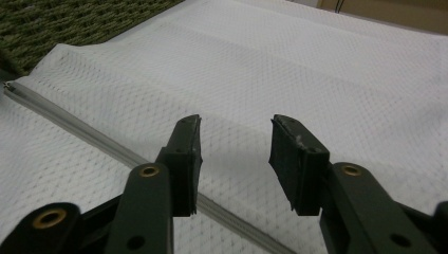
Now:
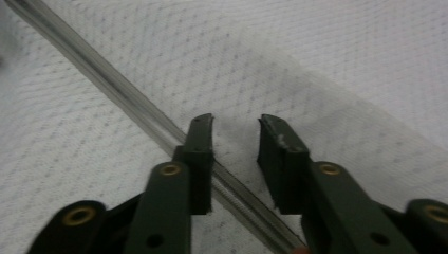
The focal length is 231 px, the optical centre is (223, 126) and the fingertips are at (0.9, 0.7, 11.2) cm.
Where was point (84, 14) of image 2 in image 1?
[67, 96]
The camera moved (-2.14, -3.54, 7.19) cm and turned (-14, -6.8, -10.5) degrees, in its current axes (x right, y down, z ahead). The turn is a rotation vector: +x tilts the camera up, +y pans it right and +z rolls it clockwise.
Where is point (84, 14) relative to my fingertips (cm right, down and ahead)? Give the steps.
Same point in image 1: (67, 96)
Lens distortion: small
Corrected for the turn = (67, 96) rotated by (14, 6.8, 10.5) degrees = (107, 14)
Disparity in x = 107 − 84 = 23 px
Pixels from centre = 107 − 223 = -116 px
Depth = (focal length × move right − pixels from centre × move ahead) ÷ disparity = (231 × (-2.14) − (-116) × 7.19) ÷ 23 = (-494.34 − (-834.04)) ÷ 23 = 339.7 ÷ 23 = 14.8 cm
Right of the camera ≈ -9.1 cm
Down from the camera ≈ -7.3 cm
Offset = (right, down, depth) − fingertips = (-9.1, -7.3, 14.8) − (0.9, 0.7, 11.2) = (-10.0, -8.0, 3.6) cm
Would the fingertips close on that exact spot? no
